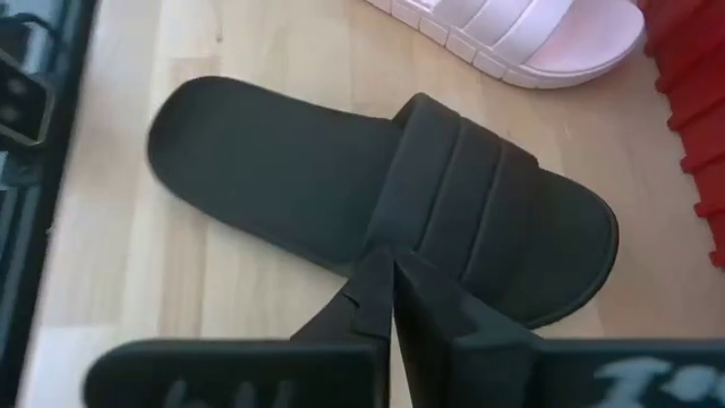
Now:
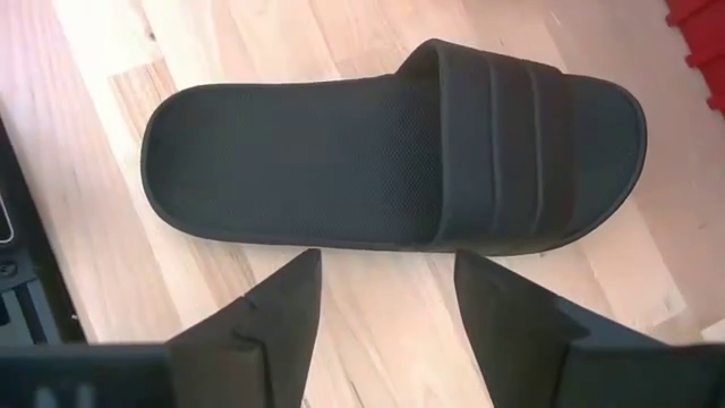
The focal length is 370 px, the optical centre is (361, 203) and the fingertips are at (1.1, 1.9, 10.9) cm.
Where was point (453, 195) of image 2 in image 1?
[381, 220]
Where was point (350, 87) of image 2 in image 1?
[347, 118]
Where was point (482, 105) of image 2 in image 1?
[439, 157]
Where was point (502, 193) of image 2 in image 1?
[431, 239]
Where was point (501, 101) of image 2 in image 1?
[460, 160]
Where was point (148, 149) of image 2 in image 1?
[163, 111]
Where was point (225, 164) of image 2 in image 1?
[216, 144]
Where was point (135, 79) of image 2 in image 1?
[191, 66]
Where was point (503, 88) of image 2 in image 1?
[464, 150]
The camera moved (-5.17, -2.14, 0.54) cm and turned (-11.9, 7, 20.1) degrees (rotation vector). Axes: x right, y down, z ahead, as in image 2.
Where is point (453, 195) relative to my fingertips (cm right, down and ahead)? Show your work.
Same point in image 1: (381, 220)
Lens distortion: small
With the camera's turn undone = (381, 220) rotated by (11.9, -7, -20.1) degrees = (328, 144)
Parallax in x = 328 - 453 = -125 px
Pixels from centre = 328 - 361 = -33 px
Depth = (focal length × move right - pixels from centre × move ahead) / parallax = (370 × (-5.17) - (-33) × 0.54) / (-125) = (-1912.9 - (-17.82)) / (-125) = -1895.08 / (-125) = 15.2 cm
Right of the camera = (x - centre x) × depth / focal length = (453 - 361) × 15.2 / 370 = 3.8 cm
Down from the camera = (y - centre y) × depth / focal length = (195 - 203) × 15.2 / 370 = -0.3 cm
Offset = (right, down, depth) - fingertips = (3.8, -0.3, 15.2) - (1.1, 1.9, 10.9) = (2.7, -2.2, 4.3) cm
Between the fingers? no
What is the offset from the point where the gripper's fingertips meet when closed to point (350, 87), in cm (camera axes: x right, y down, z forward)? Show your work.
Same point in image 1: (347, 118)
Lens distortion: small
With the camera's turn undone = (347, 118) rotated by (11.9, -7, -20.1) degrees = (254, 51)
Parallax in x = 254 - 350 = -96 px
Pixels from centre = 254 - 361 = -107 px
Depth = (focal length × move right - pixels from centre × move ahead) / parallax = (370 × (-5.17) - (-107) × 0.54) / (-96) = (-1912.9 - (-57.78)) / (-96) = -1855.12 / (-96) = 19.3 cm
Right of the camera = (x - centre x) × depth / focal length = (350 - 361) × 19.3 / 370 = -0.6 cm
Down from the camera = (y - centre y) × depth / focal length = (87 - 203) × 19.3 / 370 = -6.1 cm
Offset = (right, down, depth) - fingertips = (-0.6, -6.1, 19.3) - (1.1, 1.9, 10.9) = (-1.7, -8.0, 8.4) cm
Between the fingers? no
